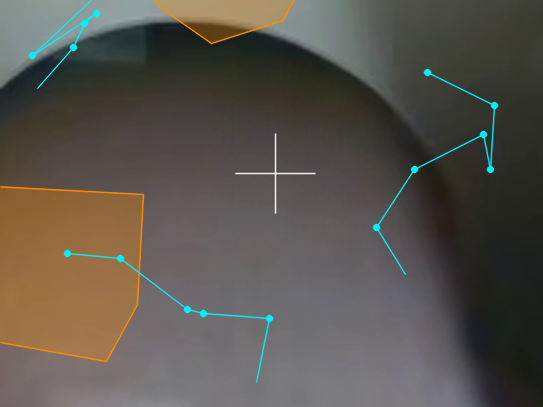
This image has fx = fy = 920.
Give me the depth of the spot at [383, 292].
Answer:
3.3 in.
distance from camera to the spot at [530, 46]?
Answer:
3.1 in.
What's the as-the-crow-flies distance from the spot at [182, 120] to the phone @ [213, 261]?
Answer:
0.5 in.
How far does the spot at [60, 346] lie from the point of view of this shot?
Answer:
3.4 in.
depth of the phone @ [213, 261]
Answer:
3.3 in.
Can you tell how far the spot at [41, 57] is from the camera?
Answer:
3.0 in.
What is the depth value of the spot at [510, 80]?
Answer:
3.1 in.
